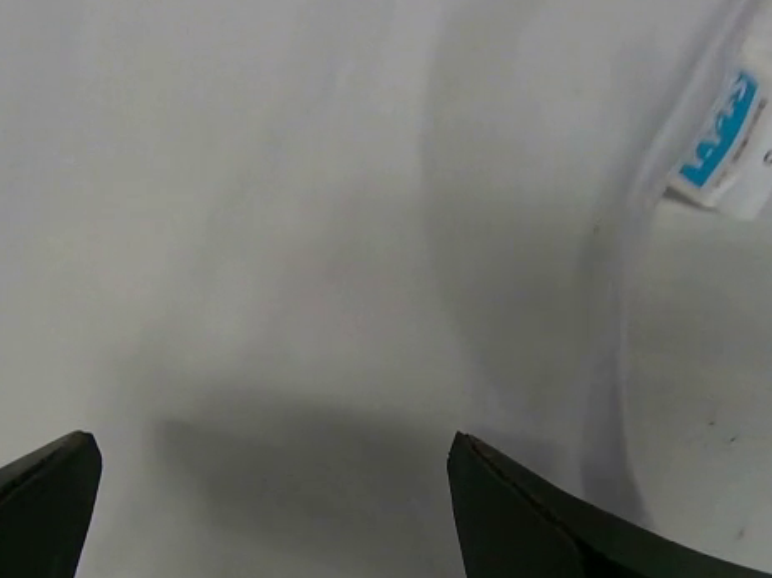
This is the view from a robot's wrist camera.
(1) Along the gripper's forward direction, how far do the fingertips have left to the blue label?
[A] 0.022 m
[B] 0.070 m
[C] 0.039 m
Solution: [C] 0.039 m
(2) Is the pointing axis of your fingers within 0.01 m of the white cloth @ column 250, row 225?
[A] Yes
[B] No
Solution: [B] No
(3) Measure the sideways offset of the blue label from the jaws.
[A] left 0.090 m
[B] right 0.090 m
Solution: [B] right 0.090 m
